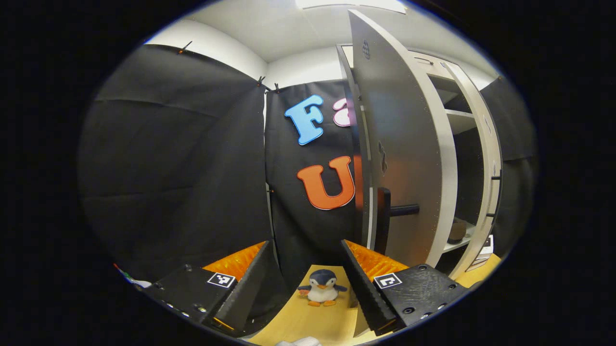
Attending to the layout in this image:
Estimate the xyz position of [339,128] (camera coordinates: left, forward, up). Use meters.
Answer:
(-0.178, 0.838, 0.307)

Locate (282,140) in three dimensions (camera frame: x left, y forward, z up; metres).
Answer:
(0.159, 0.913, 0.243)

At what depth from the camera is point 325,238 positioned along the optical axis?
864 millimetres

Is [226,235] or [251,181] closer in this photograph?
[226,235]

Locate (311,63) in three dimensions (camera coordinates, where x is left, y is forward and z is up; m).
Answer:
(-0.037, 1.211, 1.344)

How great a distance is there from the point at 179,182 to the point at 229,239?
389 millimetres

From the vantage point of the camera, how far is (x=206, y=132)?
0.539 metres

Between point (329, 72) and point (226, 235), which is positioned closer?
point (226, 235)

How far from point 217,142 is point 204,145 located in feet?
0.226

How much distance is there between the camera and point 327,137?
858 millimetres

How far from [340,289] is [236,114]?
1.037 m

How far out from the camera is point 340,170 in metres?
0.847

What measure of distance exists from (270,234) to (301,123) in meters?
0.811

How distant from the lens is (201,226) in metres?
0.510

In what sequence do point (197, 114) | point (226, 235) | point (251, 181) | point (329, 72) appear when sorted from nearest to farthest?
point (197, 114)
point (226, 235)
point (251, 181)
point (329, 72)

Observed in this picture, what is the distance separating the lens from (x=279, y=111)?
91.3 cm

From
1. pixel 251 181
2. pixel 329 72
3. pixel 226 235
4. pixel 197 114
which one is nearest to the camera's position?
pixel 197 114

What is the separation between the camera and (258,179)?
83.2 centimetres

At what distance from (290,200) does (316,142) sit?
41.7 centimetres

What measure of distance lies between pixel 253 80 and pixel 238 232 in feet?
3.282

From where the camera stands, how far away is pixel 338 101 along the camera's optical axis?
83.2 cm

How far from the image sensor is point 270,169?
0.913m

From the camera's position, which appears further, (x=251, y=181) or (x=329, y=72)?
(x=329, y=72)
